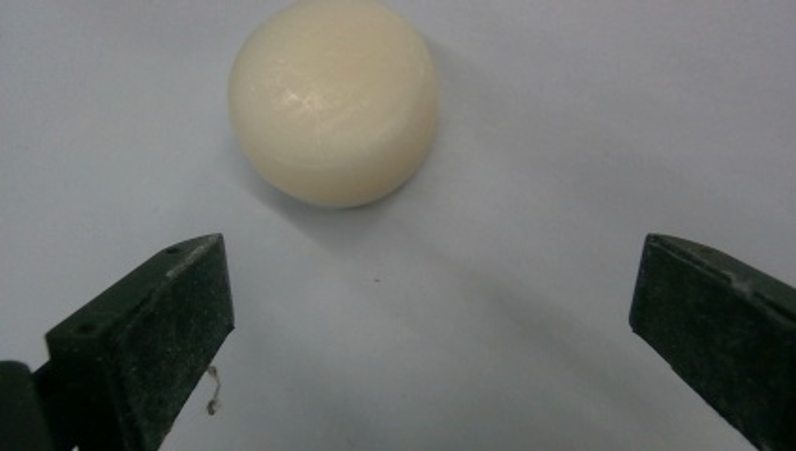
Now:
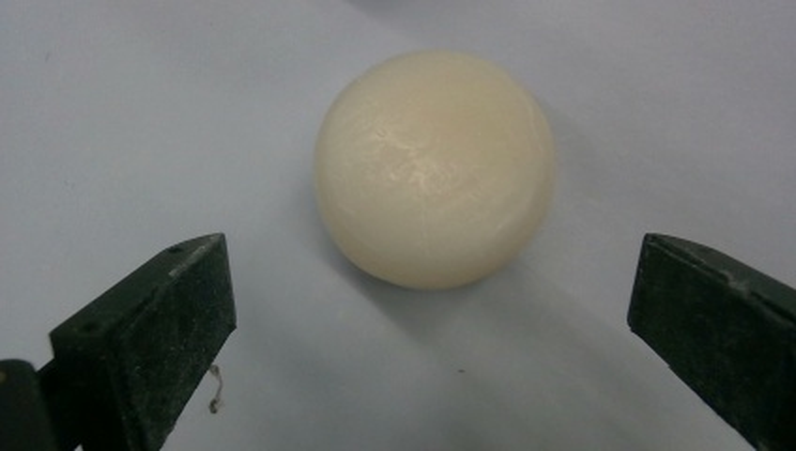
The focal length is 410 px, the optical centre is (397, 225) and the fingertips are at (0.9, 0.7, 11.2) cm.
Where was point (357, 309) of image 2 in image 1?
[283, 232]
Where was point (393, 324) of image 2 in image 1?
[314, 242]
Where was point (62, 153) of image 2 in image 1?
[14, 121]
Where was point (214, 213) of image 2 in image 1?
[155, 163]
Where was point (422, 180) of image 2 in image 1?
[317, 99]
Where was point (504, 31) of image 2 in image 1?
out of view
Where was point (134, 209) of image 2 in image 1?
[82, 165]
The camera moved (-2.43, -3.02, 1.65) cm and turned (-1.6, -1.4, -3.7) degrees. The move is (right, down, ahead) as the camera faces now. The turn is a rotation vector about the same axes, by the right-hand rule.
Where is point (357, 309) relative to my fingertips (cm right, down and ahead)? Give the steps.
Match in image 1: (283, 232)
Lens distortion: small
With the camera's turn undone = (283, 232) rotated by (1.6, 1.4, 3.7) degrees = (294, 214)
Shift in y = 214 − 309 = -95 px
Pixels from centre = 214 − 225 = -11 px
Depth = (focal length × move down − pixels from centre × move ahead) ÷ shift = (410 × (-3.02) − (-11) × 1.65) ÷ (-95) = (-1238.2 − (-18.15)) ÷ (-95) = -1220.05 ÷ (-95) = 12.8 cm
Right of the camera = (x − centre x) × depth ÷ focal length = (357 − 397) × 12.8 ÷ 410 = -1.2 cm
Down from the camera = (y − centre y) × depth ÷ focal length = (309 − 225) × 12.8 ÷ 410 = 2.6 cm
Offset = (right, down, depth) − fingertips = (-1.2, 2.6, 12.8) − (0.9, 0.7, 11.2) = (-2.1, 1.9, 1.6) cm
Would closing now pinch that exact spot? no
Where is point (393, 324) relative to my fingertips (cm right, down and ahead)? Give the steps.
Match in image 1: (314, 242)
Lens distortion: small
With the camera's turn undone = (314, 242) rotated by (1.6, 1.4, 3.7) degrees = (324, 225)
Shift in y = 225 − 324 = -99 px
Pixels from centre = 225 − 225 = 0 px
Depth = (focal length × move down − pixels from centre × move ahead) ÷ shift = (410 × (-3.02) − 0 × 1.65) ÷ (-99) = (-1238.2 − 0) ÷ (-99) = -1238.2 ÷ (-99) = 12.5 cm
Right of the camera = (x − centre x) × depth ÷ focal length = (393 − 397) × 12.5 ÷ 410 = -0.1 cm
Down from the camera = (y − centre y) × depth ÷ focal length = (324 − 225) × 12.5 ÷ 410 = 3.0 cm
Offset = (right, down, depth) − fingertips = (-0.1, 3.0, 12.5) − (0.9, 0.7, 11.2) = (-1.0, 2.3, 1.3) cm
Would closing now pinch that exact spot? no
